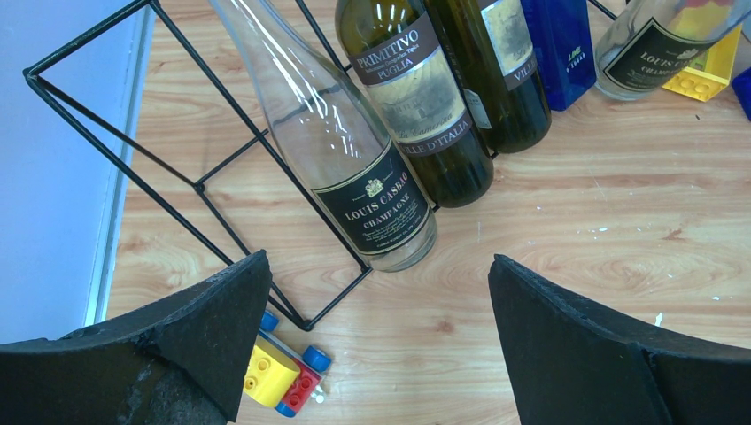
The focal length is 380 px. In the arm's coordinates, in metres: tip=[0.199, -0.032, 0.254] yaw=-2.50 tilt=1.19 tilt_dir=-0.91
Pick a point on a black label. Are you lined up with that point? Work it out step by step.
Black label: pixel (654, 42)
Where the gripper would land if it went straight down: (387, 305)
Offset right in the image ≈ 0.240 m
Offset up in the image ≈ 0.226 m
Image right, in the arm's axes = (cos(yaw), sin(yaw)) = (cos(-2.50), sin(-2.50)) = (-0.801, -0.598)
Image up, in the arm's axes = (-sin(yaw), cos(yaw)) = (0.598, -0.801)
Move = offset right · image right + offset up · image up = 0.240 · (-0.801, -0.598) + 0.226 · (0.598, -0.801) = (-0.057, -0.325) m
Target = tip + move = (0.199, -0.032) + (-0.057, -0.325) = (0.142, -0.357) m
Length of the move = √((-0.057)² + (-0.325)²) = 0.330 m
Lined up (within 0.02 m)? 0.330 ≥ 0.02, so no
